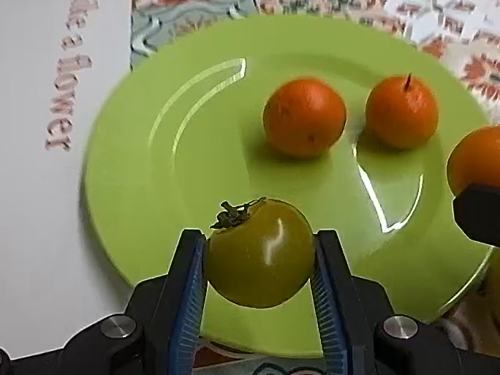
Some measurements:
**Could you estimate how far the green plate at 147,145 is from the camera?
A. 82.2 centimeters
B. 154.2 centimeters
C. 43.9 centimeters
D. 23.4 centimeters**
D.

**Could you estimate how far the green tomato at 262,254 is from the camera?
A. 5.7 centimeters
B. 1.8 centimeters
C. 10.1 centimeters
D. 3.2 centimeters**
C.

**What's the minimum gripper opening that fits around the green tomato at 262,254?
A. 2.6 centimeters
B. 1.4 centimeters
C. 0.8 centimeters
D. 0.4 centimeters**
A.

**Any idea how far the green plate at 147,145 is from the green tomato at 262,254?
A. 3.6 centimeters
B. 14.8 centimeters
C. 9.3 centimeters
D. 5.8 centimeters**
B.

